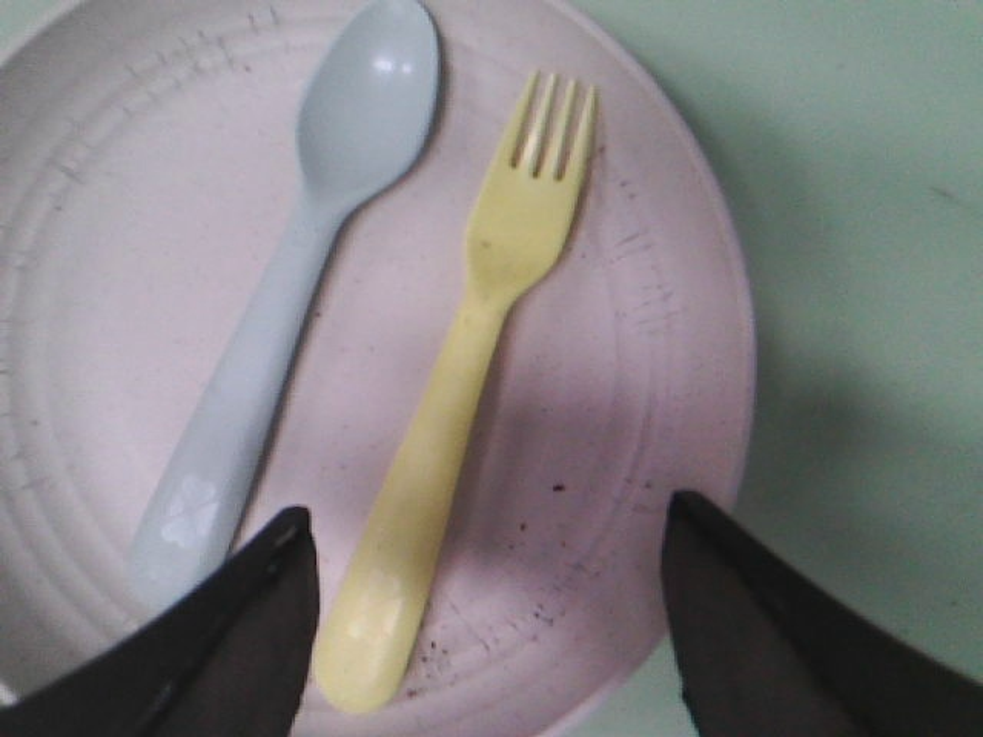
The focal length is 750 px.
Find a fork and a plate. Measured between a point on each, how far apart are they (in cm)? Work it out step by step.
Fork: at (524, 211), depth ≈ 19.1 cm
Plate: at (148, 168), depth ≈ 19.4 cm
Difference in the image plane ≈ 9.6 cm
Depth difference = 19.4 - 19.1 = 0.3 cm
Total distance = √(difference in the image plane² + depth difference²) = √(9.6² + 0.3²) = 9.6 cm
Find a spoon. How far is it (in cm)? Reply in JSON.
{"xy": [366, 111], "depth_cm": 18.8}
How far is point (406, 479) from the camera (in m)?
0.183
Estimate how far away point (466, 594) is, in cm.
19.0
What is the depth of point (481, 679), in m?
0.181
